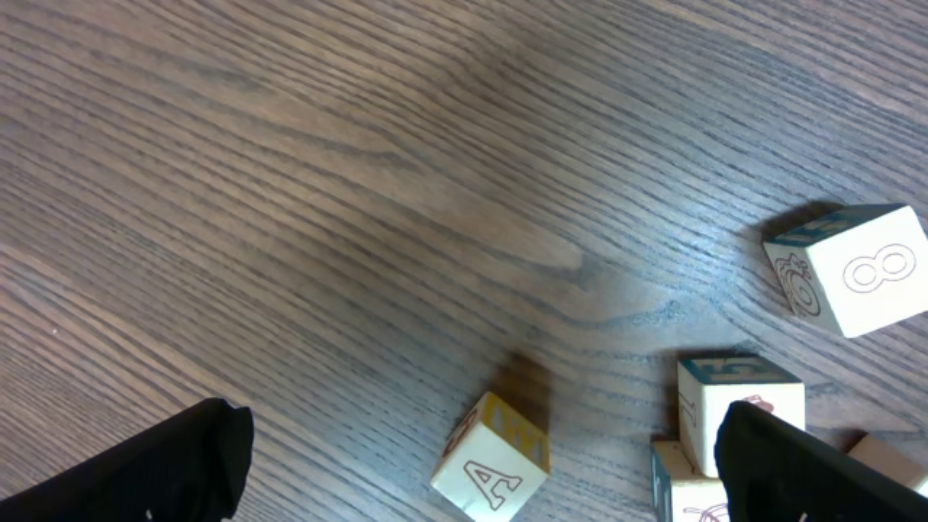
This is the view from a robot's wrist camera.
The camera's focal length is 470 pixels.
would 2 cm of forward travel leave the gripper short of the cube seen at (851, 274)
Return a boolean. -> true
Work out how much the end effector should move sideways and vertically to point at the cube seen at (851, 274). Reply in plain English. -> Translate 11.4 cm right and 0.9 cm up.
